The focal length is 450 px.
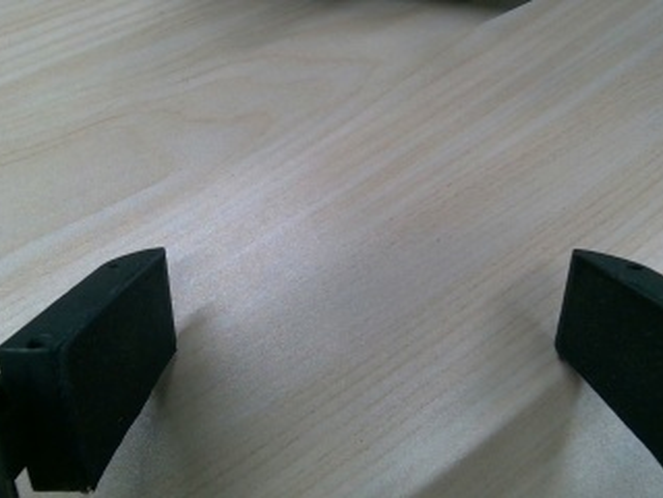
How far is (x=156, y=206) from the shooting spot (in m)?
0.16

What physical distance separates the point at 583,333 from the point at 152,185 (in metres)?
0.14

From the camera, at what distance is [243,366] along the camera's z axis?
13.0cm

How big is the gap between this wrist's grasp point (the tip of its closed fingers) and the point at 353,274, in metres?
0.03

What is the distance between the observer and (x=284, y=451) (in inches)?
4.69

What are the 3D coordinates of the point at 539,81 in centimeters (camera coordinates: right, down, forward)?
(8.7, -7.0, 18.8)

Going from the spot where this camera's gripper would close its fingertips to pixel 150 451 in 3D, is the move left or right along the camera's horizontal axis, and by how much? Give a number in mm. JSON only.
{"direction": "left", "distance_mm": 50}

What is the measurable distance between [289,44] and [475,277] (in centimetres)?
12.9

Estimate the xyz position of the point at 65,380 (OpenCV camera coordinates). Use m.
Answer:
(-0.038, 0.019, 0.063)

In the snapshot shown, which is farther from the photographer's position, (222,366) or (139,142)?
(139,142)

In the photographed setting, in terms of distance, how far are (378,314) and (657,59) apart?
17.3cm

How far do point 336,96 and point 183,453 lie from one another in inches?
5.47

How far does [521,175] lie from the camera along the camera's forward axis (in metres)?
0.17

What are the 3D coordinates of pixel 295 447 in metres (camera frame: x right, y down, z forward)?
(-0.010, 0.053, 0.120)

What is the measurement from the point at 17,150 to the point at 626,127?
23.5 centimetres

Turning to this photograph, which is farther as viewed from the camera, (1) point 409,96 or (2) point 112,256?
(1) point 409,96

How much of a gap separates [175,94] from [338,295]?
10.9 cm

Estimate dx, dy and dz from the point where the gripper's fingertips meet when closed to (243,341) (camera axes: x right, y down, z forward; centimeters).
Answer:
(-3.4, 2.0, 2.0)

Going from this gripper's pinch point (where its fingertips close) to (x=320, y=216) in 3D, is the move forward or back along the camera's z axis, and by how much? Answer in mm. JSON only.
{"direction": "forward", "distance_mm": 41}

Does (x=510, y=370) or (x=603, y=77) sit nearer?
(x=510, y=370)

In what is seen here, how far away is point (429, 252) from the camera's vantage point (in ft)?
0.49

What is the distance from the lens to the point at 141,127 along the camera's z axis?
0.17 m

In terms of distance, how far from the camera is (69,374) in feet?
0.21

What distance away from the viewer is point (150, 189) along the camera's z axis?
6.25 inches

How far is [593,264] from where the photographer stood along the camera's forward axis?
3.58 inches
